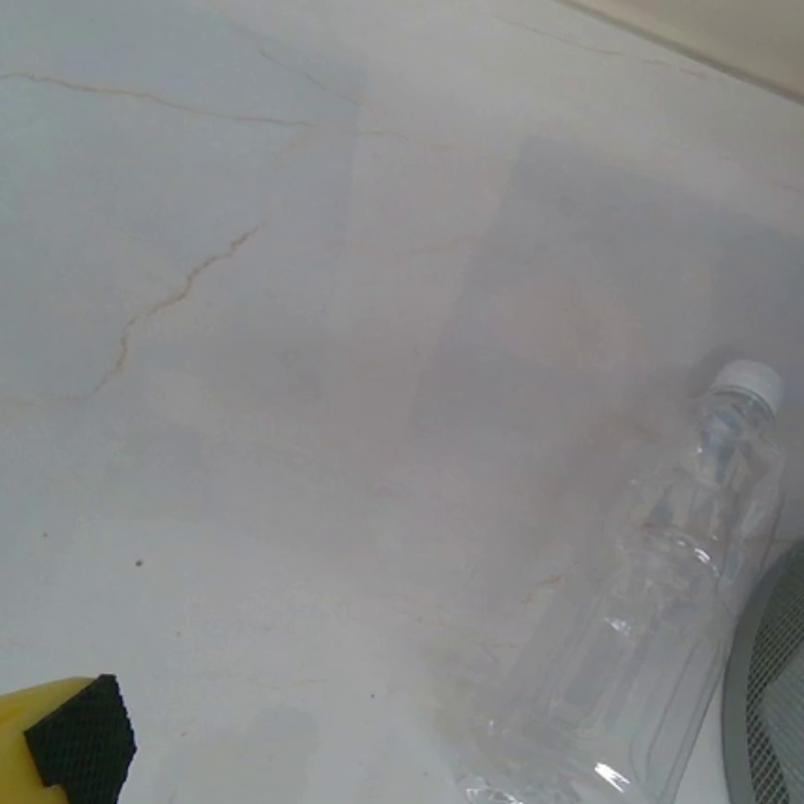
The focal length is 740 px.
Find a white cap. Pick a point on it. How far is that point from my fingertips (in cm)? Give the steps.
Where the fingertips would meet: at (485, 713), depth ≈ 9.4 cm
White cap: at (750, 377), depth ≈ 31.0 cm
Forward = object depth − fingertip depth = 31.0 − 9.4 = 21.6 cm
Right of the fingertips ≈ 11.5 cm
Down from the fingertips ≈ -6.0 cm
Total distance = √(forward² + right² + down²) = √(21.6² + 11.5² + (-6.0)²) = 25.2 cm
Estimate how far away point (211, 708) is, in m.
0.243
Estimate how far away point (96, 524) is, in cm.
25.5
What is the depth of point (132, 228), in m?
0.302
